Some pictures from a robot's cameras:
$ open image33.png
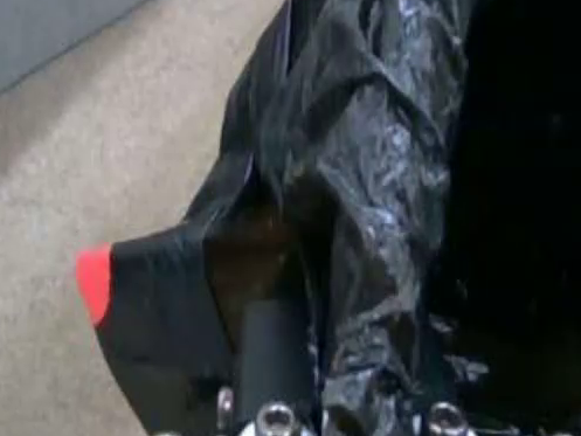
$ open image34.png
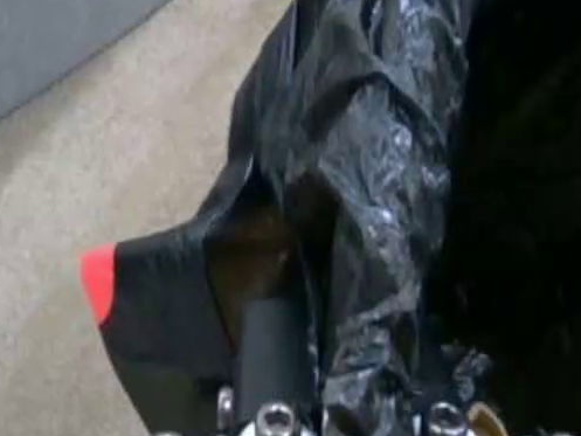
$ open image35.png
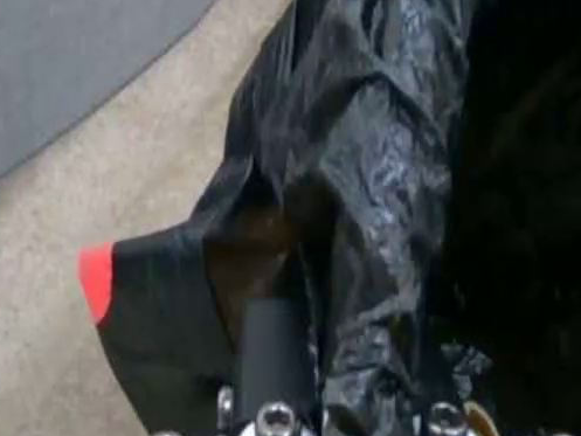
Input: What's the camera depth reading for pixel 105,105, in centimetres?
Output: 69.5 centimetres
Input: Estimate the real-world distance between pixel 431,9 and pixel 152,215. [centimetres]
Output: 52.5 centimetres
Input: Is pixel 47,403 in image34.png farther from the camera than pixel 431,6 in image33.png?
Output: yes
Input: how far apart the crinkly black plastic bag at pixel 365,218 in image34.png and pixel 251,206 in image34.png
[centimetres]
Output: 3.8 centimetres
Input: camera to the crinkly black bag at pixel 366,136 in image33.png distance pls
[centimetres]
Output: 11.1 centimetres
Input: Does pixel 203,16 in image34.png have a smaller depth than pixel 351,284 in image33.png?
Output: no
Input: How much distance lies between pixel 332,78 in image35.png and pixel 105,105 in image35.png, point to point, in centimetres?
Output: 62.4 centimetres
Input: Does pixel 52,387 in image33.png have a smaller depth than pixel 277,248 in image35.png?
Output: no
